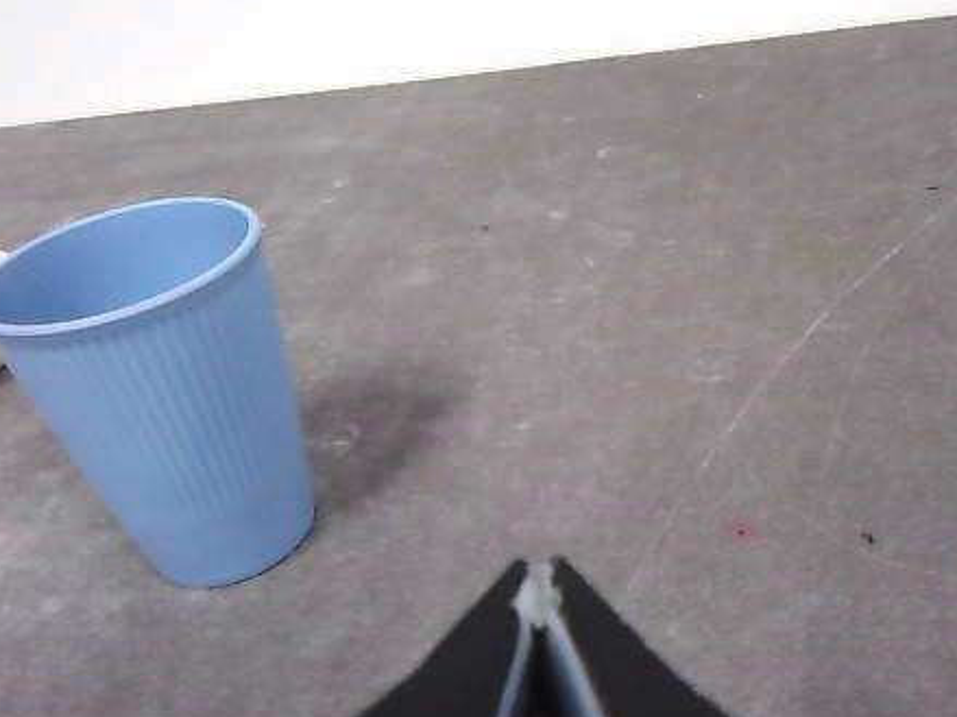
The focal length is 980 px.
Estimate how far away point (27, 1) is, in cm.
77.4
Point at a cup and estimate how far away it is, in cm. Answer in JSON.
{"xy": [127, 319], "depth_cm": 25.3}
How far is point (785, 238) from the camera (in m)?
0.453
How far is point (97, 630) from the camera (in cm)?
31.0
